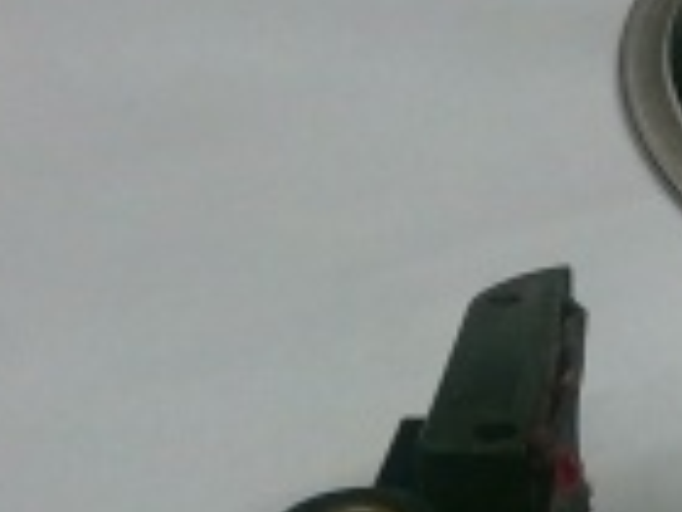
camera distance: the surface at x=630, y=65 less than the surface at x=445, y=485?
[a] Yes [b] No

[b]

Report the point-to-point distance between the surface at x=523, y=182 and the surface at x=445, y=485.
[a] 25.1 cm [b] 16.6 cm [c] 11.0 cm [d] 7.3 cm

[c]

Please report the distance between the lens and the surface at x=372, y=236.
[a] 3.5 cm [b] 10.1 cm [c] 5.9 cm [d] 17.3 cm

[d]

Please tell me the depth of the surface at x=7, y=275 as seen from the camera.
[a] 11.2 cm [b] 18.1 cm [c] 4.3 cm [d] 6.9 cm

[b]

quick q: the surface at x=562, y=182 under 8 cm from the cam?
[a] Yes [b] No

[b]

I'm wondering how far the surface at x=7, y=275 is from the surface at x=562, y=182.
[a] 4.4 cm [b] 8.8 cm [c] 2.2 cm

[b]

